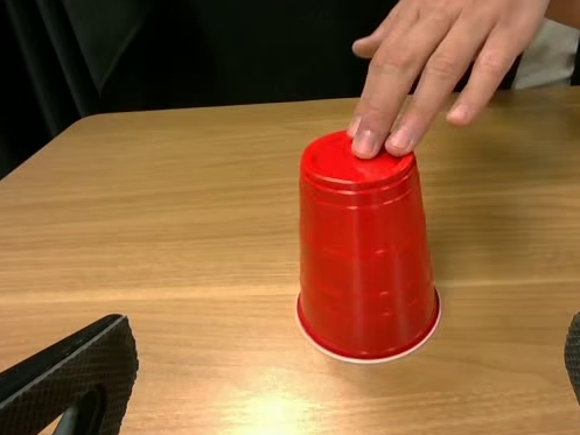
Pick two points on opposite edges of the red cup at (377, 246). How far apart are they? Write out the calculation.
Real span ≈ 7.0 cm
Opposite edges: (301, 246), (427, 246)
Span in the image = 427 - 301 = 126 px
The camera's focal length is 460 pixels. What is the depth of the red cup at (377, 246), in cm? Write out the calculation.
Distance from the camera = focal length × real span / span in the image = 460 × 7.0 / 126 = 25.6 cm
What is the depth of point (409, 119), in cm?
22.9
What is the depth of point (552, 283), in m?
0.306
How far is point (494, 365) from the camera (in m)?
0.257
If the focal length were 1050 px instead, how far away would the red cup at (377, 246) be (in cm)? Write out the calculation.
Distance from the camera = focal length × real span / span in the image = 1050 × 7.0 / 126 = 58.3 cm
